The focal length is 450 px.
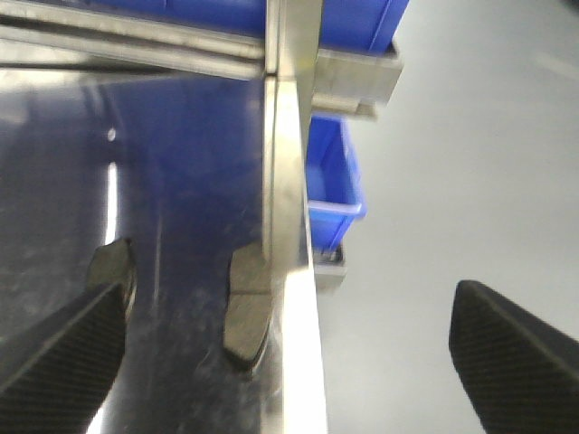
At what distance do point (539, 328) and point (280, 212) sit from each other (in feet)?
1.054

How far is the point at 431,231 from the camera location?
141.6 cm

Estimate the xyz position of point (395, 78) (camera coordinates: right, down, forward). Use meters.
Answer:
(0.147, -0.171, 0.612)

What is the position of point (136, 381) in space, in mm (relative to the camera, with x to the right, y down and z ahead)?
(-102, 119, 300)

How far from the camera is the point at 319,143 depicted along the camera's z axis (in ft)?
3.929

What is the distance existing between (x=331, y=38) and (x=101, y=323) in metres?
0.579

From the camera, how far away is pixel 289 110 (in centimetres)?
50.7

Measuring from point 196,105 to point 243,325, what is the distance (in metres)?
0.280

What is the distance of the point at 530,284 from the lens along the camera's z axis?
4.305ft

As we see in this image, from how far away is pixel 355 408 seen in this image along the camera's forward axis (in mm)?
1066

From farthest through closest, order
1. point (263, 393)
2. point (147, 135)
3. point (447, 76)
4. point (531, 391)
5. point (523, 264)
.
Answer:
point (447, 76) > point (523, 264) > point (147, 135) > point (263, 393) > point (531, 391)

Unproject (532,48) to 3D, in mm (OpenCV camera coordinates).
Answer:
(1194, -759, 2199)

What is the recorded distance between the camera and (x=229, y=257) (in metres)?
0.369

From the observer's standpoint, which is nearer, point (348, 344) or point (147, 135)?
point (147, 135)

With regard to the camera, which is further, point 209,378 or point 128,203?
point 128,203

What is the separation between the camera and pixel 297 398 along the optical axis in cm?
29.7

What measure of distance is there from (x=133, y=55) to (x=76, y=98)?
0.089 m

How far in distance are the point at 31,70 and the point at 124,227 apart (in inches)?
11.15

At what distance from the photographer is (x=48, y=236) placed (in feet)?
1.217

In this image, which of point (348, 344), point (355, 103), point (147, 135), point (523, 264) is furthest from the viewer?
point (523, 264)

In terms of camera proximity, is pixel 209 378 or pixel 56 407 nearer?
pixel 56 407

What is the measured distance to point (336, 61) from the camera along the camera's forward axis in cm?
59.1

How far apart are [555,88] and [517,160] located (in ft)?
1.908
